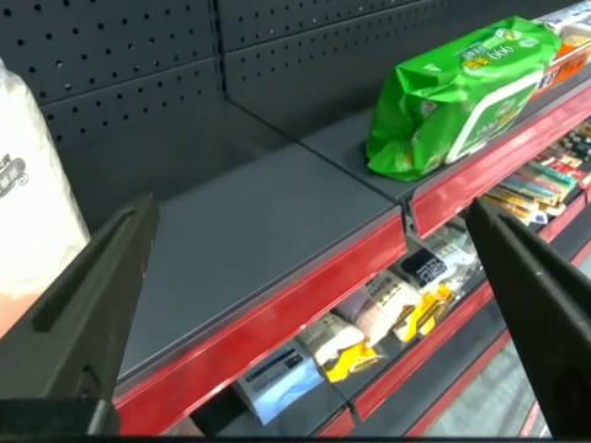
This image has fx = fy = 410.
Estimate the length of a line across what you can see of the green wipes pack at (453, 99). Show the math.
Actual span ≈ 20.9 cm
Opposite edges: (366, 141), (559, 49)
Apparent span = √((559 - 366)² + (141 - 49)²) = 214 px
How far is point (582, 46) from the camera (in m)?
0.544
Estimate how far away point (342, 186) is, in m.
0.395
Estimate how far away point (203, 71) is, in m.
0.524
